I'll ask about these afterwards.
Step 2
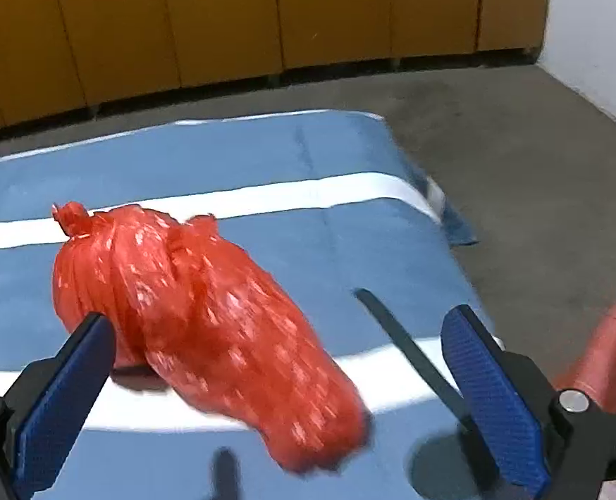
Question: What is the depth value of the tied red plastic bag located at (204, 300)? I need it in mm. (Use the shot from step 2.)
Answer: approx. 152 mm

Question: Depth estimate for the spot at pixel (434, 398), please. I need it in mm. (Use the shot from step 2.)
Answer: approx. 168 mm

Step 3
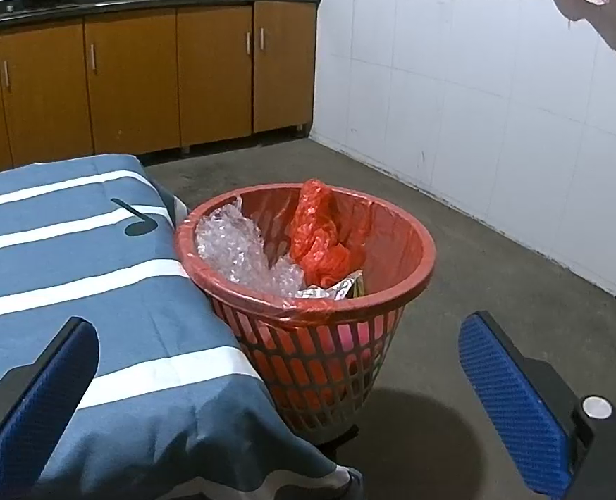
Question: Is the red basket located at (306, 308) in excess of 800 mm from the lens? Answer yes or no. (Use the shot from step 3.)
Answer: no

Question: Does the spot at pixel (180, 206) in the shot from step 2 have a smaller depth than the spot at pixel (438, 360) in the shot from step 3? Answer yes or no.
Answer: yes

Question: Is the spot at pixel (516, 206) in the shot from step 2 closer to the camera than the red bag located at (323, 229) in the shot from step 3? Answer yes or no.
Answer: no

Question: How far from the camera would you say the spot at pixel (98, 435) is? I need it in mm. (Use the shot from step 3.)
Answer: approx. 239 mm

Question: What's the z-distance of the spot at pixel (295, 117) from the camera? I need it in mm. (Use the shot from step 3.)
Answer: approx. 2217 mm

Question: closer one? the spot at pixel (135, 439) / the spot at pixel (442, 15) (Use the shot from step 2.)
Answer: the spot at pixel (135, 439)

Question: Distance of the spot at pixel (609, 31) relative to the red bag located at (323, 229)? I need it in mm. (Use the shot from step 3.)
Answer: approx. 1110 mm

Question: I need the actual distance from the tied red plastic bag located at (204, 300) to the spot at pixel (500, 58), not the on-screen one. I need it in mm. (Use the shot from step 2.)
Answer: approx. 1981 mm

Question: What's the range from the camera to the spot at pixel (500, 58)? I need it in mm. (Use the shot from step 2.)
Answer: approx. 1688 mm

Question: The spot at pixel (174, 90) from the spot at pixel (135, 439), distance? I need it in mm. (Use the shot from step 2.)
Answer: approx. 1575 mm

